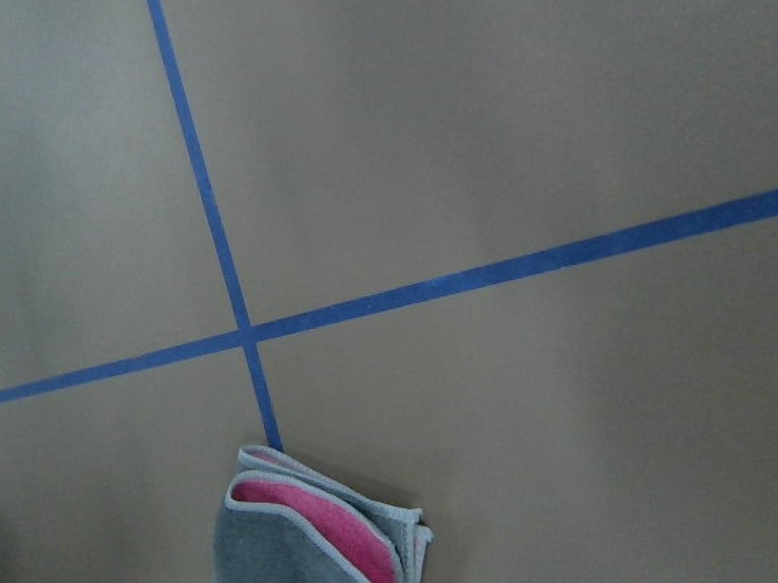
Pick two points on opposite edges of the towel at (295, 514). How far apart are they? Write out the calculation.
Real size ≈ 11.1 cm
Endpoints: (219, 514), (420, 514)
Size in pixels = 420 - 219 = 201 px
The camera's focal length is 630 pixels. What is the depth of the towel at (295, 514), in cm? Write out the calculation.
Distance = focal length · real size / size in pixels = 630 · 11.1 / 201 = 34.8 cm
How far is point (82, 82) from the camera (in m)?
0.425
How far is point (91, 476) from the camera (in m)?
0.451
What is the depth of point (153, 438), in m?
0.416
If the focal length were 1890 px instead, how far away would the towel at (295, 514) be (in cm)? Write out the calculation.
Distance = focal length · real size / size in pixels = 1890 · 11.1 / 201 = 104.4 cm
